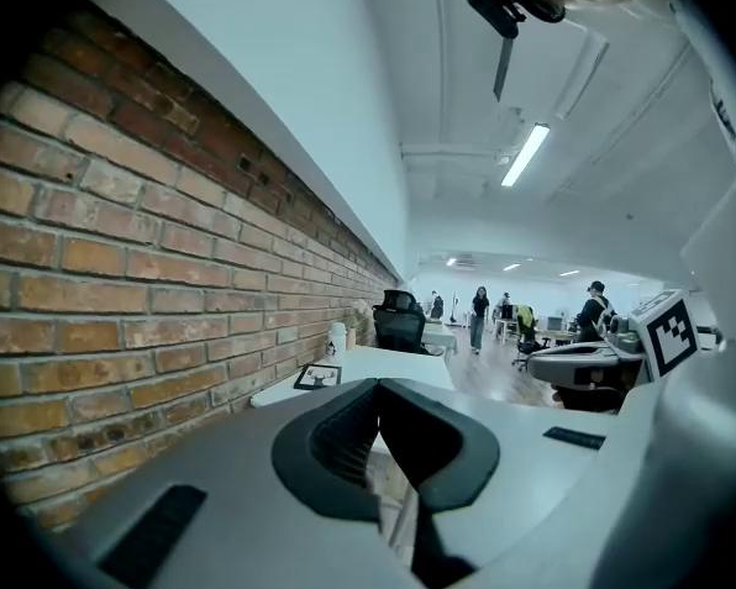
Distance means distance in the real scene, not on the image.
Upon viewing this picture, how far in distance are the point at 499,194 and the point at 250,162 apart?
3.71m

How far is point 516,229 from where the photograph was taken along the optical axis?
2.78 meters

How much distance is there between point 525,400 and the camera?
167.0 centimetres

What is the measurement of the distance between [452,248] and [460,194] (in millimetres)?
998

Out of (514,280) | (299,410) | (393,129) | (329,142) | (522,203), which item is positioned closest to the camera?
(299,410)

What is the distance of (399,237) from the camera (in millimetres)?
2125

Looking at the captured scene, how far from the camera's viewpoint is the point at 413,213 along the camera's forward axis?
3358mm

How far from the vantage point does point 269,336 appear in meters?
0.54

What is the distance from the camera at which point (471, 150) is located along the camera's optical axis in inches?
63.07

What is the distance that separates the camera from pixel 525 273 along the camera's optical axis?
3.74m

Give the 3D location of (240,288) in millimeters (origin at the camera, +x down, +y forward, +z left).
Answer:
(-14, 421, 323)

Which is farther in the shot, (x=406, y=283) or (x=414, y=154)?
(x=406, y=283)

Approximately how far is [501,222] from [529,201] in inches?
29.79

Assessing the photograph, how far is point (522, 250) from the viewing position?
278.7 cm

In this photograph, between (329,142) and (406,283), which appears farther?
(406,283)

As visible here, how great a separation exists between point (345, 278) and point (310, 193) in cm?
52.5

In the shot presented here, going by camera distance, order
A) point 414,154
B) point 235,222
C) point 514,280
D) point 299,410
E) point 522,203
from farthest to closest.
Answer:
point 514,280 > point 522,203 > point 414,154 > point 235,222 > point 299,410

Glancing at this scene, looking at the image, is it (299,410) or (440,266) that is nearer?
(299,410)

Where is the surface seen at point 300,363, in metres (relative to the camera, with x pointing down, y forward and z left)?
(0.278, 0.704, 0.269)

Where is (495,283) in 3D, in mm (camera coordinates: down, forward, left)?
(-261, 4066, -3164)

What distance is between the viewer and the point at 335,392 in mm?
87

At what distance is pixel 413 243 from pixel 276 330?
3272 millimetres

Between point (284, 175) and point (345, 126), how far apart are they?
314 mm
